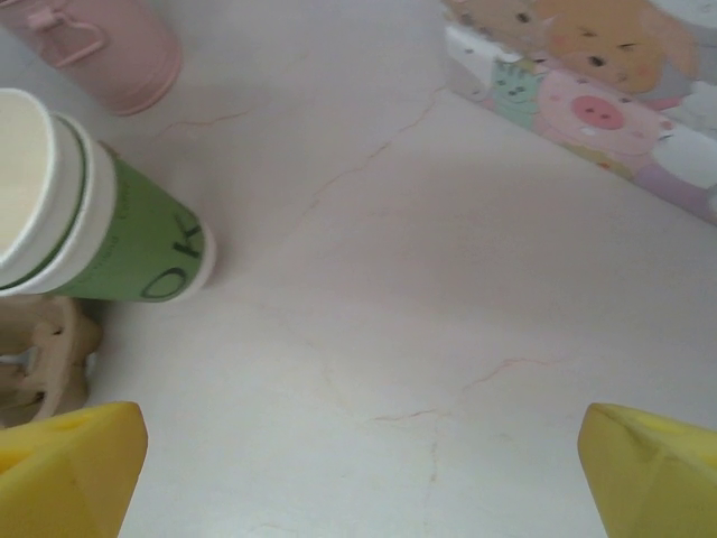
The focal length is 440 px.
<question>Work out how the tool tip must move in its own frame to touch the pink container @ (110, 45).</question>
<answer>left by 188 mm, up by 75 mm, forward by 294 mm</answer>
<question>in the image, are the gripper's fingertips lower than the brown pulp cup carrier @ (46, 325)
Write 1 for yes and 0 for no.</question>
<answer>1</answer>
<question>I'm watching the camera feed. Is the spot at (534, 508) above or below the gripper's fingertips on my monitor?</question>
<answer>below</answer>
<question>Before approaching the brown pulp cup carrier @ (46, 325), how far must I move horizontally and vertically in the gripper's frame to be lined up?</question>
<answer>left by 235 mm, down by 112 mm</answer>
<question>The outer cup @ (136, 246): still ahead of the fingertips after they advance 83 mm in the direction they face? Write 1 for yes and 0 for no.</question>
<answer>1</answer>
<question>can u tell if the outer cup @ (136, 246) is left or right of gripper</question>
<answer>left</answer>
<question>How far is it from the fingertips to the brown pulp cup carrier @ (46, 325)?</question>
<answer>329 mm</answer>
